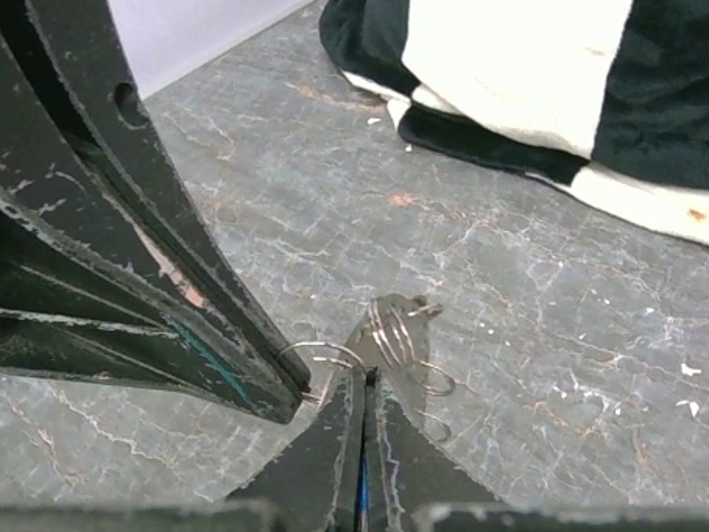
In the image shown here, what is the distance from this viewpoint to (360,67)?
0.573 m

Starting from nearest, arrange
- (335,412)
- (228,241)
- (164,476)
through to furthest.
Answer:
(335,412) < (164,476) < (228,241)

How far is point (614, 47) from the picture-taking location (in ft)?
1.377

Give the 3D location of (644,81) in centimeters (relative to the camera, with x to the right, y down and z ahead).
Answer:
(18.1, -11.4, 42.2)

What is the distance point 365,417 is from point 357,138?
0.466 m

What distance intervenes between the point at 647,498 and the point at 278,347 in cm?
27.3

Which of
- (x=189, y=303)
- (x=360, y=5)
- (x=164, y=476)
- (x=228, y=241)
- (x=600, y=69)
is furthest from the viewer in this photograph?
(x=360, y=5)

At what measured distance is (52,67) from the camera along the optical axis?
0.120 m

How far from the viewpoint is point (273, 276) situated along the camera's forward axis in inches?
18.80

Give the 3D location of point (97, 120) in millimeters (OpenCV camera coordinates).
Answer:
(-48, -27, 130)

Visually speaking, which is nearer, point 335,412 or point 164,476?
point 335,412

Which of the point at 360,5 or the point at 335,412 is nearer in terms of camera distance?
the point at 335,412

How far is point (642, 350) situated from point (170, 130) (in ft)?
1.389

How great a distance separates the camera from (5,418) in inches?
17.01

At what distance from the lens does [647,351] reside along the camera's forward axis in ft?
1.308

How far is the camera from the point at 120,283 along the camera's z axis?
0.434ft

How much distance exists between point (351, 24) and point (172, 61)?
0.738 feet

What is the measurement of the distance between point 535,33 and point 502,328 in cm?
19.1

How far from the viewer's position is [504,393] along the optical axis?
395mm

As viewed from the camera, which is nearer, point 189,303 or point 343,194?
point 189,303

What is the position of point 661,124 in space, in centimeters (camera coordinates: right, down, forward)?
(19.7, -9.0, 43.1)

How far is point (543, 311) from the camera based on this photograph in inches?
16.83
